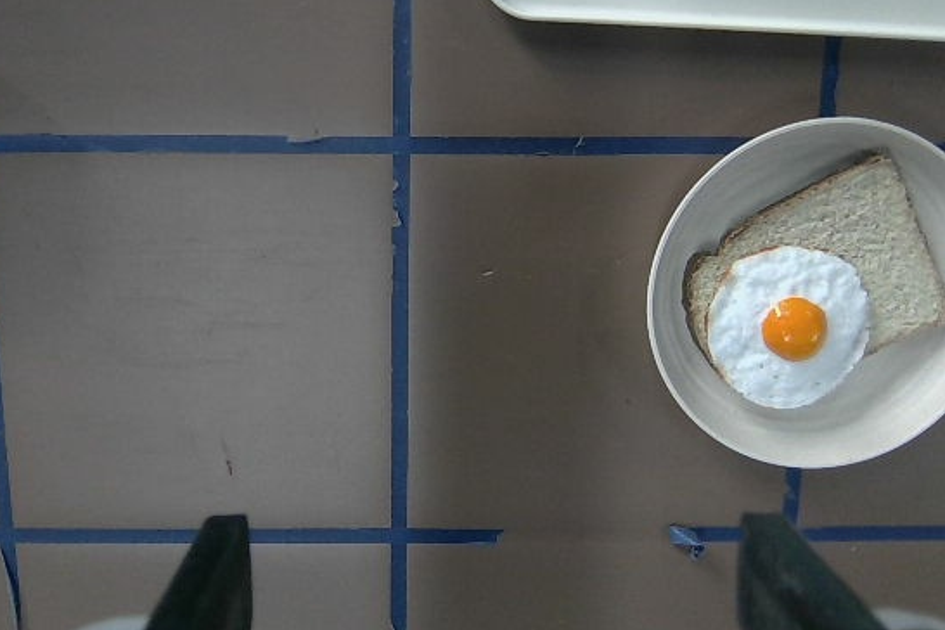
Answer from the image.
[INFO] fingertip-to-bread distance (metres): 0.370
